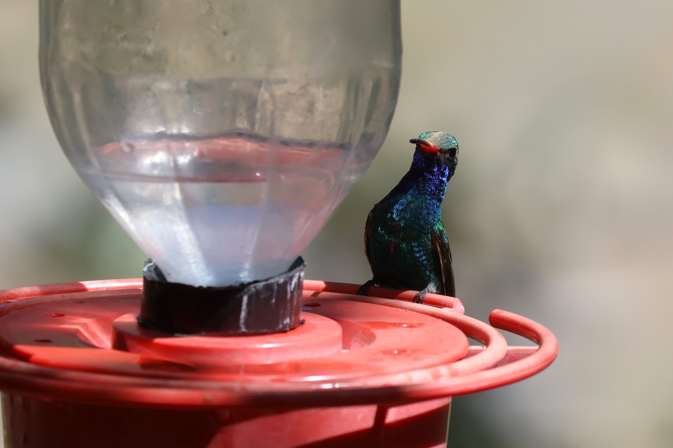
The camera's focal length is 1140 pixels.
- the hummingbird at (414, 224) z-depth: 46.0 cm
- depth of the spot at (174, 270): 28.7 cm
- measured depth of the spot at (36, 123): 53.1 cm
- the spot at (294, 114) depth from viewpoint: 28.5 cm
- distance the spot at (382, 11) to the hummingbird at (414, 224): 17.8 cm
